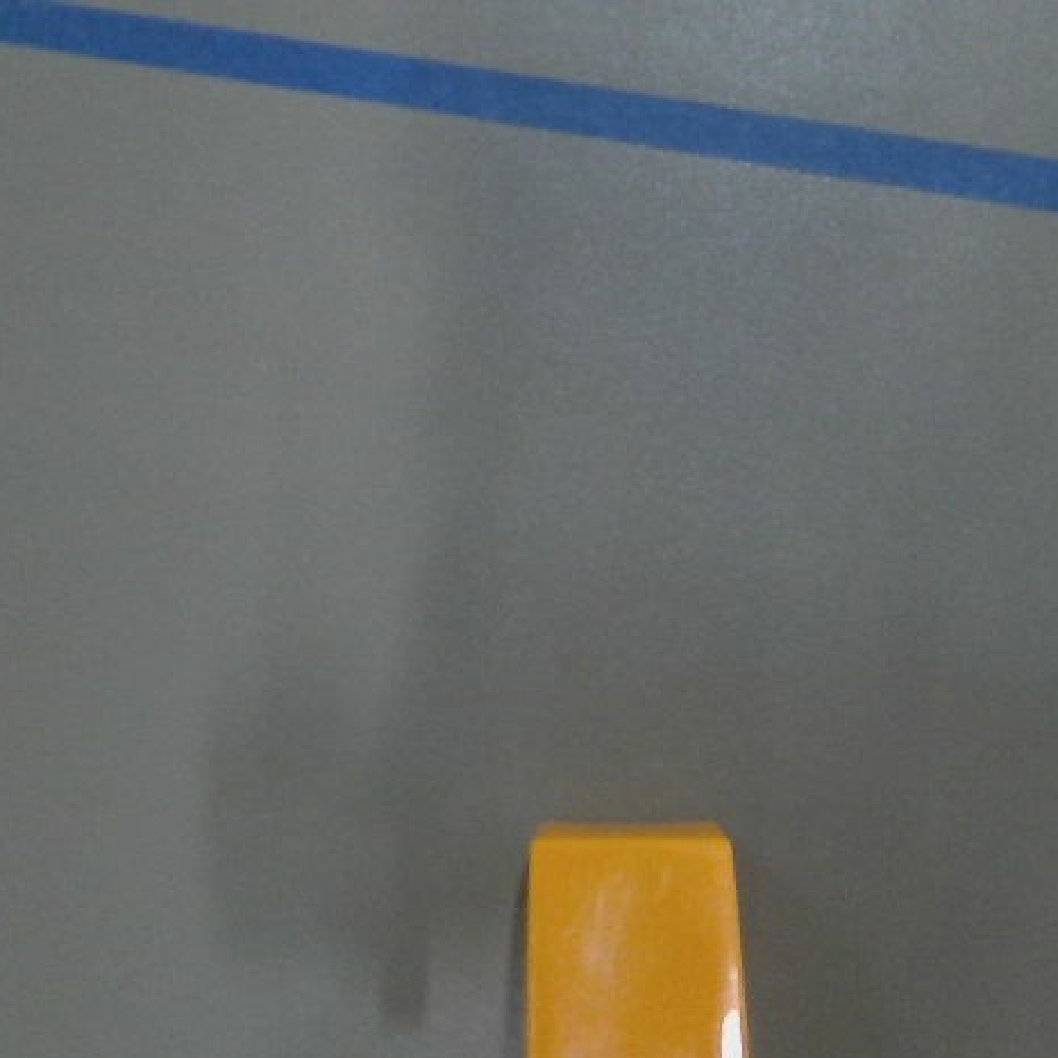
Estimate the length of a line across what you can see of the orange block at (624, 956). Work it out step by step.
Physical size ≈ 3.2 cm
Opposite edges: (525, 956), (743, 956)
Size in the image = 743 - 525 = 218 px
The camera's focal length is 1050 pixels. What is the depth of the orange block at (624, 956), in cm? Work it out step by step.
Depth = focal length * physical size / size in the image = 1050 * 3.2 / 218 = 15.4 cm
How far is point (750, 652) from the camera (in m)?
0.184
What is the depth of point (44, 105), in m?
0.202
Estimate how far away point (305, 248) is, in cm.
19.6
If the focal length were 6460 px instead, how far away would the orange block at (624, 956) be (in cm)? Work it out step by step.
Depth = focal length * physical size / size in the image = 6460 * 3.2 / 218 = 94.8 cm
